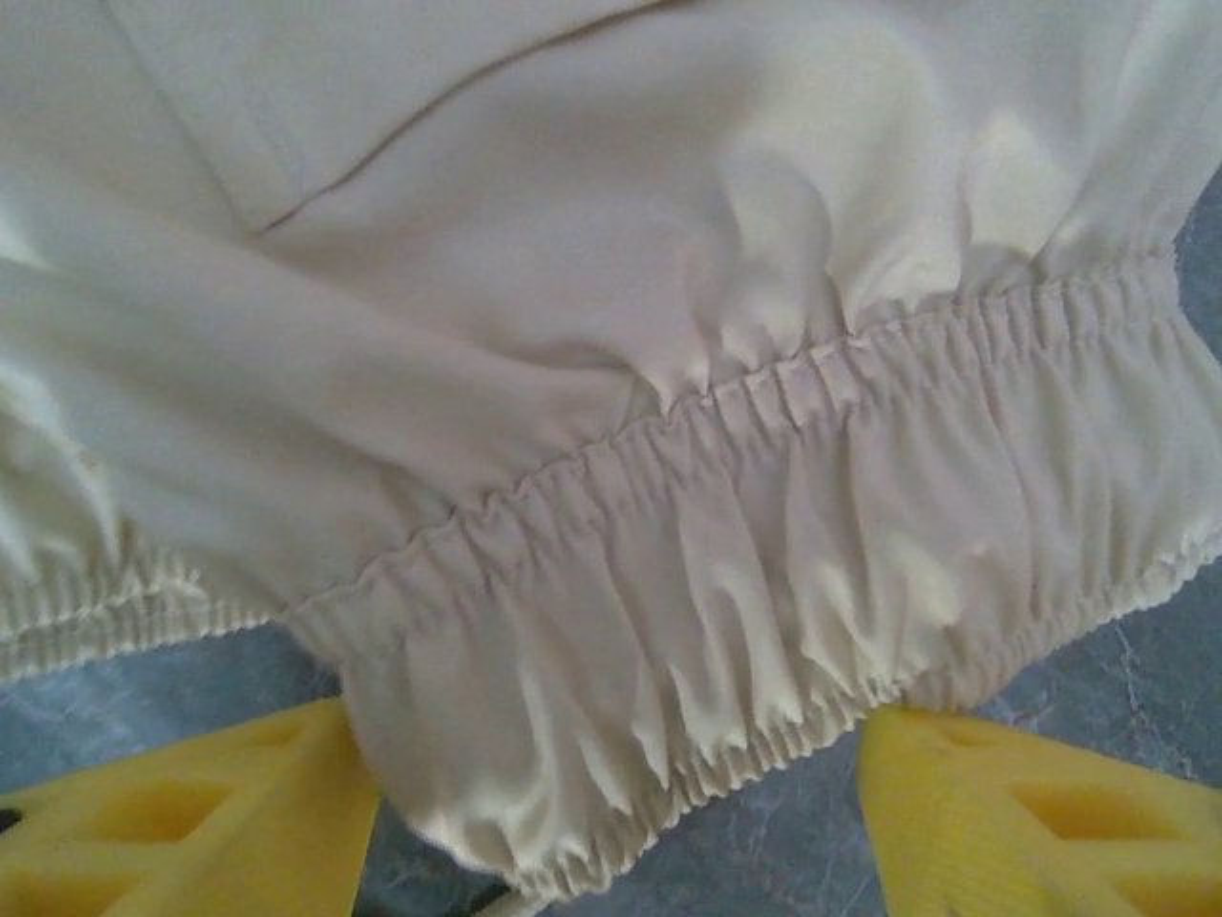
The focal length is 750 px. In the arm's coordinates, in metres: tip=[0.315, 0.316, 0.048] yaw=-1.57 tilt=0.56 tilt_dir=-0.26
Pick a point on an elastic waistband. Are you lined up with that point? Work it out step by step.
Elastic waistband: at (764, 554)
Going straight down, the gripper lands at: (621, 733)
Gap right in the image ≈ 0.015 m
Gap up in the image ≈ 0.022 m
Image right, in the arm's axes = (cos(yaw), sin(yaw)) = (cos(-1.57), sin(-1.57)) = (0.001, -1.000)
Image up, in the arm's axes = (-sin(yaw), cos(yaw)) = (1.000, 0.001)
Move = gap right × image right + gap up × image up = 0.015 × (0.001, -1.000) + 0.022 × (1.000, 0.001) = (0.022, -0.015) m
Target = tip + move = (0.315, 0.316) + (0.022, -0.015) = (0.337, 0.301) m
Length of the move = √(0.022² + (-0.015)²) = 0.027 m
Lined up (within 0.02 m)? 0.027 ≥ 0.02, so no
